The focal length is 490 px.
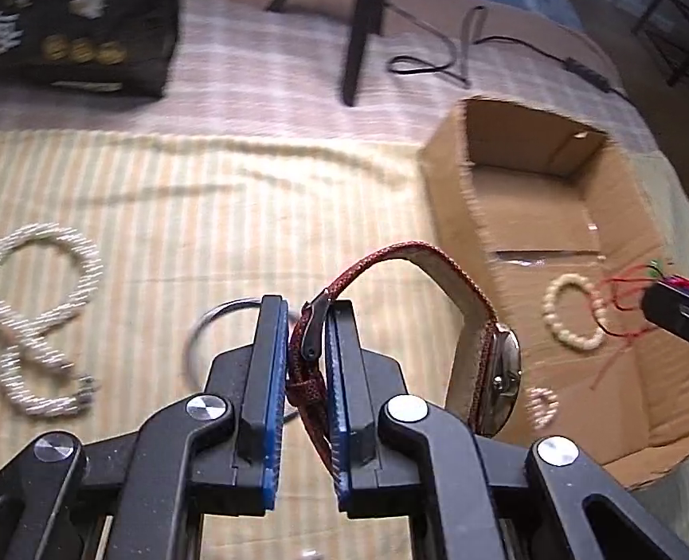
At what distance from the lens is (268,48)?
364 mm

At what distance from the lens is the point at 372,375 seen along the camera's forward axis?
0.323ft

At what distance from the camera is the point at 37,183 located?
0.811 ft

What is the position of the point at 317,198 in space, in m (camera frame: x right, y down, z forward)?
(-0.017, -0.052, 0.309)

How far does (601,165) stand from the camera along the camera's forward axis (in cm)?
36.7

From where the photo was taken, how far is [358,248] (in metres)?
0.30

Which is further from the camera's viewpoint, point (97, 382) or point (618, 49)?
point (618, 49)

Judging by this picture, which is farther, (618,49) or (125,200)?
(618,49)

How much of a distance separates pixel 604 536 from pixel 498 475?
0.86 inches

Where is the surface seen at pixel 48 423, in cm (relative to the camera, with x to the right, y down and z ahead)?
(-14.1, 7.7, 20.3)

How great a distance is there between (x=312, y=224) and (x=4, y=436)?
21.5 centimetres

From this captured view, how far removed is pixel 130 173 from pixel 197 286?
0.09m

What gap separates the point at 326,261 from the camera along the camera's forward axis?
0.29 m

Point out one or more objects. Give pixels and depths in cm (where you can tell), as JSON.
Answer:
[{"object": "thin metal bangle", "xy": [214, 331]}, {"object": "cream bead bracelet", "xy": [573, 315]}, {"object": "watch", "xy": [493, 363], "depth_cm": 12.0}, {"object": "twisted pearl necklace", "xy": [23, 315]}, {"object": "cardboard box", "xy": [461, 196], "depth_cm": 27.5}]

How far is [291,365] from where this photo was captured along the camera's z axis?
114 mm

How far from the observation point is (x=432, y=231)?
326 mm

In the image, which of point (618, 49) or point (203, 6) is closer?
point (203, 6)

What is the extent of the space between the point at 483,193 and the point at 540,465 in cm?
30.3
